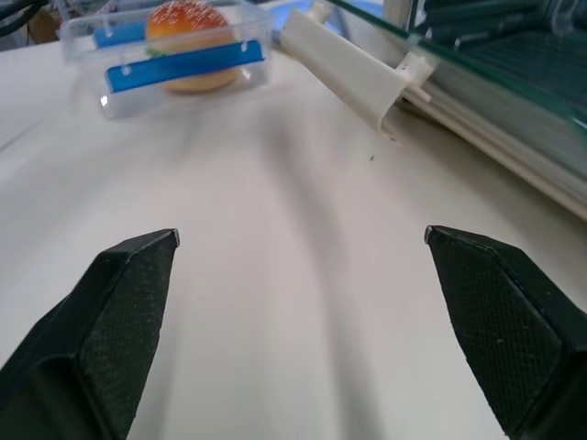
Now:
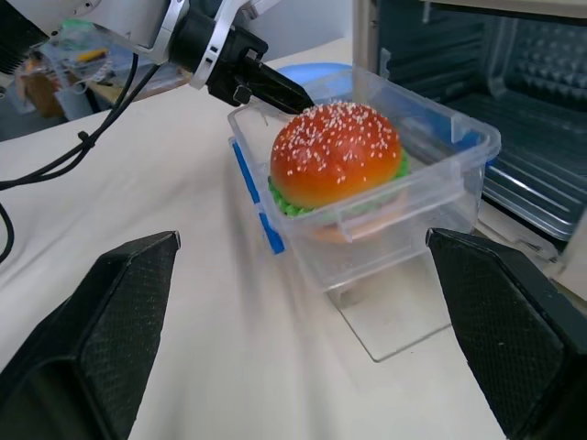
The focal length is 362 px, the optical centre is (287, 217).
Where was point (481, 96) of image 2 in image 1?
[541, 33]
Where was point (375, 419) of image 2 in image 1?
[377, 415]
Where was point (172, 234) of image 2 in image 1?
on the gripper
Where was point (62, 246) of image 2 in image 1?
[22, 169]
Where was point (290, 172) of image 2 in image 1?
moved
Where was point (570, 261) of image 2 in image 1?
out of view
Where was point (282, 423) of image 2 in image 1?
[249, 406]
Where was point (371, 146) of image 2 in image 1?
moved
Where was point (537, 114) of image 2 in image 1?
out of view
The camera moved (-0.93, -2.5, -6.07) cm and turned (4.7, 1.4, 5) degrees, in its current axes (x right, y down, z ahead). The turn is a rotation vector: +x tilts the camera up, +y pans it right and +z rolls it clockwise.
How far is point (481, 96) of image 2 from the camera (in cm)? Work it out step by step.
Match in image 1: (541, 33)
Lens distortion: small
With the camera's turn undone = (541, 33) rotated by (-4.7, -1.4, -5) degrees = (504, 52)
Parallax in y = 52 − 96 = -44 px
Pixels from centre = 52 − 217 = -165 px
Depth = (focal length × move down − pixels from centre × move ahead) ÷ parallax = (362 × (-2.5) − (-165) × (-6.07)) ÷ (-44) = (-905 − 1001.55) ÷ (-44) = -1906.55 ÷ (-44) = 43.3 cm
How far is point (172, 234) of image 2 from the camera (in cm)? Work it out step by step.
Match in image 1: it moves with the camera, so can't triangulate
Depth ≈ 9.7 cm
